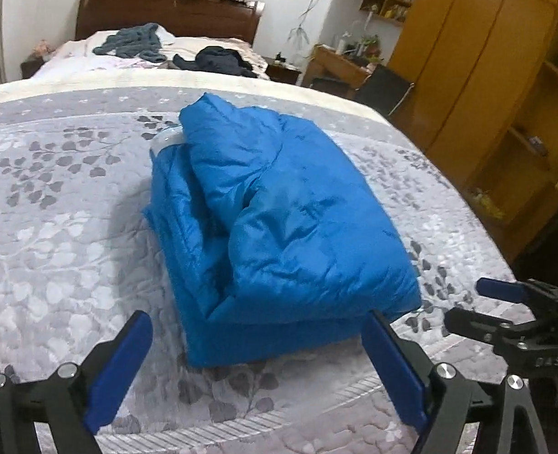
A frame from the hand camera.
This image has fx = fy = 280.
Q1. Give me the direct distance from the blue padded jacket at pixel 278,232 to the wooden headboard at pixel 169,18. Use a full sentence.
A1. Going straight from the blue padded jacket at pixel 278,232 to the wooden headboard at pixel 169,18 covers 2.833 m.

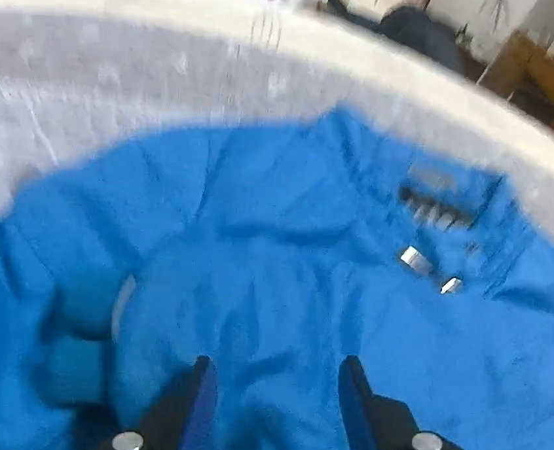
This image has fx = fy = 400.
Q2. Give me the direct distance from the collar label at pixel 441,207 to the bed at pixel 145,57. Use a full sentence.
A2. Going straight from the collar label at pixel 441,207 to the bed at pixel 145,57 covers 0.284 m.

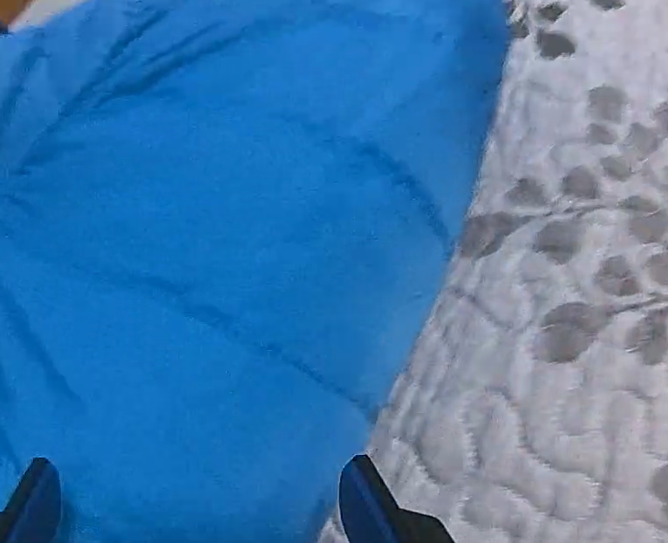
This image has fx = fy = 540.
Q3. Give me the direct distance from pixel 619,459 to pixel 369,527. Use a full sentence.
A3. Going straight from pixel 619,459 to pixel 369,527 covers 0.117 m.

